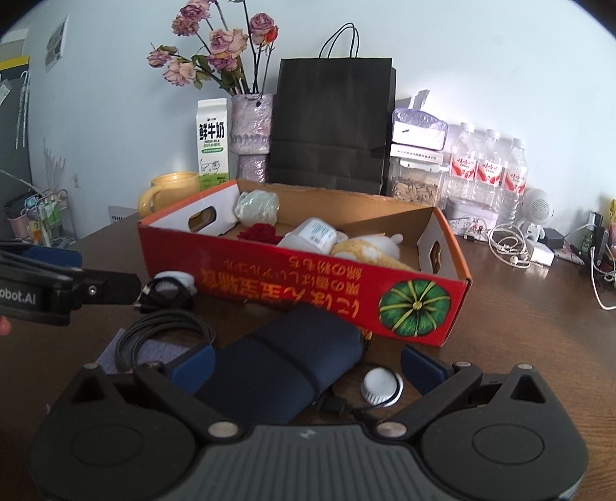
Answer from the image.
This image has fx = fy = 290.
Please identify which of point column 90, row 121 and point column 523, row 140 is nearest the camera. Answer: Point column 523, row 140.
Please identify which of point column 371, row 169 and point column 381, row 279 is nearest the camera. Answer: Point column 381, row 279.
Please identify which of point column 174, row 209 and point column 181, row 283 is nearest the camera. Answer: Point column 181, row 283.
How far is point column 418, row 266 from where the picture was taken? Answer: 14.6 inches.
